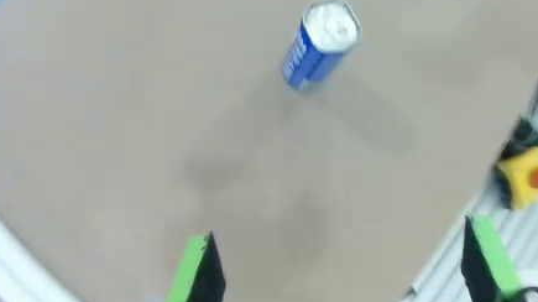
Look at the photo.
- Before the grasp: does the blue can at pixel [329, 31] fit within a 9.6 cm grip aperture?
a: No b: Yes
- b
